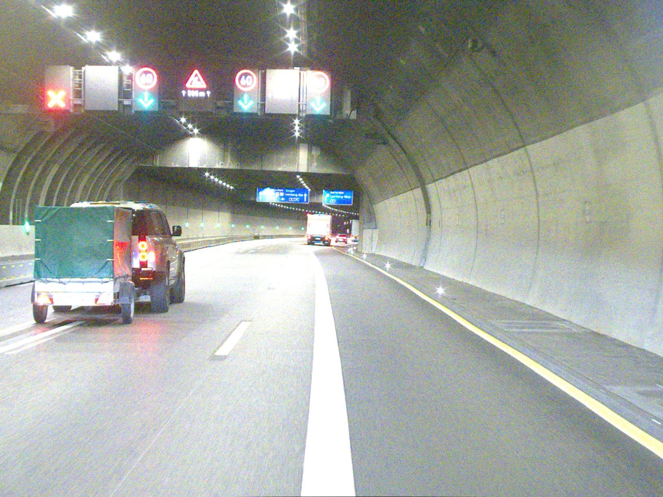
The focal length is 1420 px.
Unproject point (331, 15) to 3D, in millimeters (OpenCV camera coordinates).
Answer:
(0, -6209, 38128)

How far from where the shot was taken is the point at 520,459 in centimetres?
902

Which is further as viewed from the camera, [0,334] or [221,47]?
[221,47]

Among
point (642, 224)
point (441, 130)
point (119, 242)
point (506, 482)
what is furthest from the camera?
point (441, 130)

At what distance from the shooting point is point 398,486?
26.8 ft

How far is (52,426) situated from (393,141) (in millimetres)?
48759

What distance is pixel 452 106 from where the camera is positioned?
35.8 m

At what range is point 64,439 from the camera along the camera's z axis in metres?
9.78

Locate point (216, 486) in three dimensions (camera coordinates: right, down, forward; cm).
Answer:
(-66, 136, 816)

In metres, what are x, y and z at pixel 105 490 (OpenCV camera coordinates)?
(-1.27, 1.36, 8.02)

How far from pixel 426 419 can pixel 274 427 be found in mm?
1294

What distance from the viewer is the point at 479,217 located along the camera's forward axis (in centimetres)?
3933

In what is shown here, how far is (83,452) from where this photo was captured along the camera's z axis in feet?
30.9

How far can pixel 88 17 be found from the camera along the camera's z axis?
42931 mm

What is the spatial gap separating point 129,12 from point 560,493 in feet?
125

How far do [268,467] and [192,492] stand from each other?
0.93 m

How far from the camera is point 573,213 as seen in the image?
24393mm

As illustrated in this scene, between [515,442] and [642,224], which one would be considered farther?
[642,224]

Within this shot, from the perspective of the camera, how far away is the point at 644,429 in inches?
409

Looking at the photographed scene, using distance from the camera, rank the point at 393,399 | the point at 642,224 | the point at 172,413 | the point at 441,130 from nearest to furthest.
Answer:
the point at 172,413 → the point at 393,399 → the point at 642,224 → the point at 441,130

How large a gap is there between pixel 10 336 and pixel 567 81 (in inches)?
359

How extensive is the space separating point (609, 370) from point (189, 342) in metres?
5.77

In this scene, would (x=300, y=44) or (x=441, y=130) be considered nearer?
(x=441, y=130)
